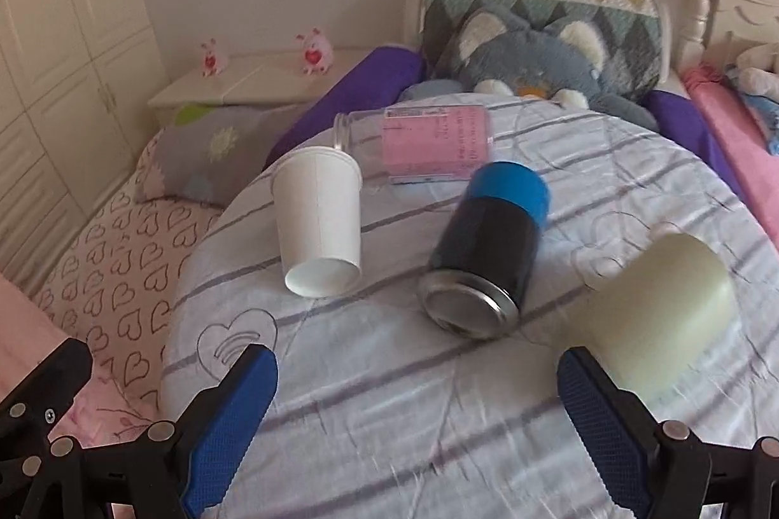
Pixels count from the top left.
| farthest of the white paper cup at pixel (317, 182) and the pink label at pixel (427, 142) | pink label |
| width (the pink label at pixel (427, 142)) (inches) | 2.4 |
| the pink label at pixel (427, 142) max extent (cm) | 8.7 |
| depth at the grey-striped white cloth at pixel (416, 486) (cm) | 18.1 |
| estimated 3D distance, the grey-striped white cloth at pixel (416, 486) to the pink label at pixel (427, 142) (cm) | 25.1 |
